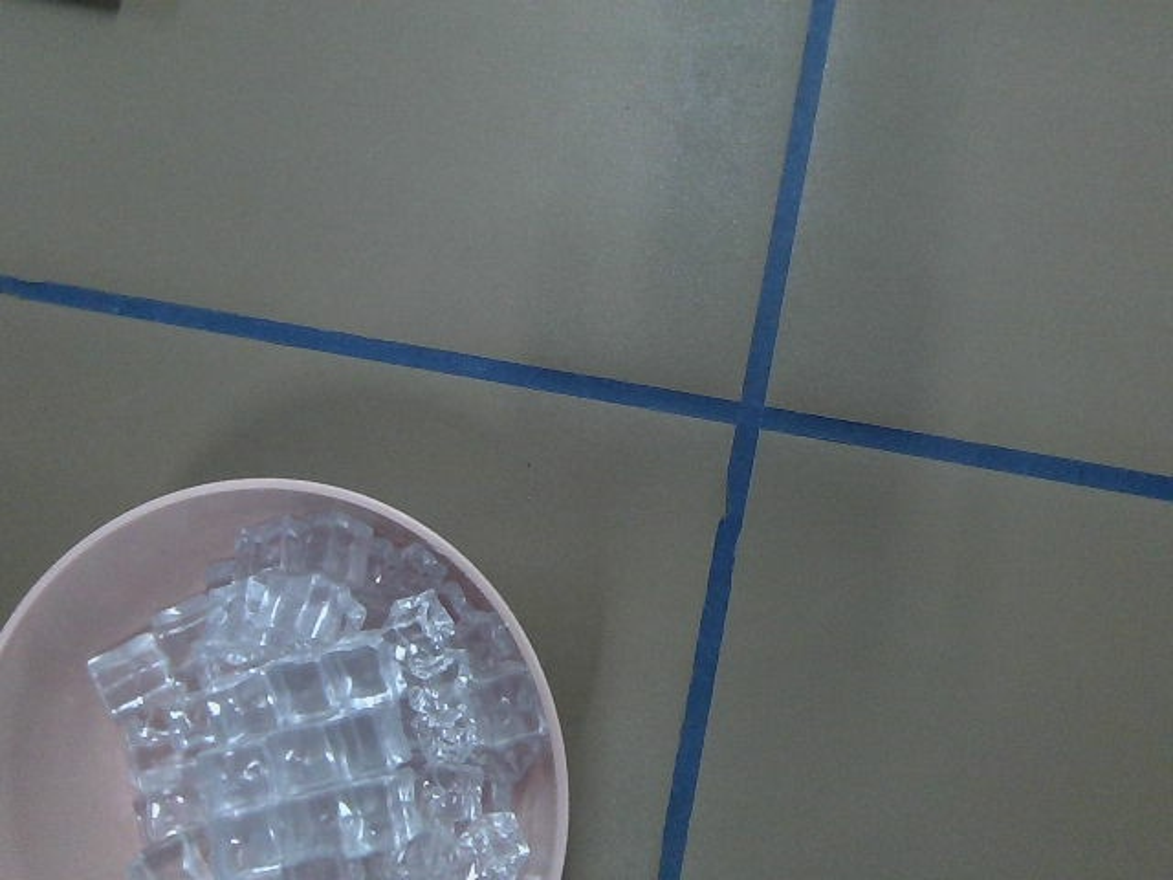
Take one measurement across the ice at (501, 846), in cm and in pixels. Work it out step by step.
True size ≈ 2.3 cm
Edge pixels: (462, 846), (526, 846)
Apparent size = 526 − 462 = 64 px
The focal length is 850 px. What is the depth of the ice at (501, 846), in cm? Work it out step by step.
Depth = focal length × true size ÷ apparent size = 850 × 2.3 ÷ 64 = 30.5 cm
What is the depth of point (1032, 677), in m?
0.346
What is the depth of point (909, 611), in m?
0.352
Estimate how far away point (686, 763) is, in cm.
35.3
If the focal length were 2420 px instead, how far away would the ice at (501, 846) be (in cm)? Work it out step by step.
Depth = focal length × true size ÷ apparent size = 2420 × 2.3 ÷ 64 = 87.0 cm
